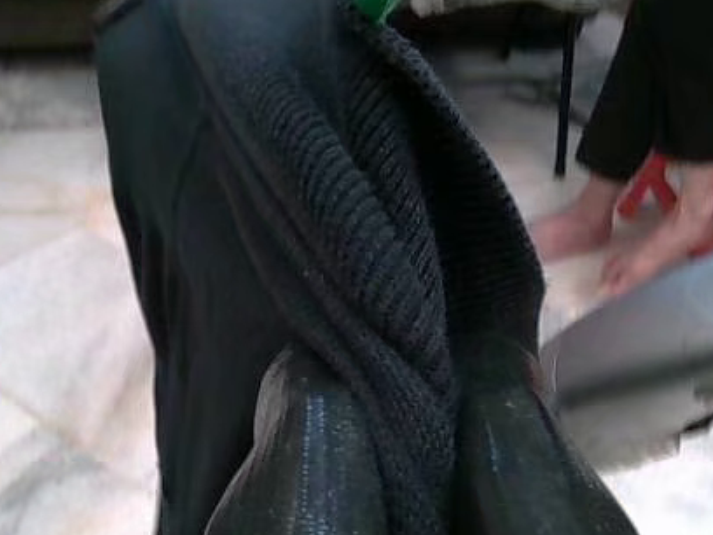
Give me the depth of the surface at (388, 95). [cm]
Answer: 8.3
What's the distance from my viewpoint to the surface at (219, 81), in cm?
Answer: 9.1
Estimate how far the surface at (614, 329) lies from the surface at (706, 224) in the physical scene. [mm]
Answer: 796
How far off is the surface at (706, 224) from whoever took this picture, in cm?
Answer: 108.9
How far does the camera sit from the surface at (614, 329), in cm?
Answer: 40.1
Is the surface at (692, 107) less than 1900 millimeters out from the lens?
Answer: yep
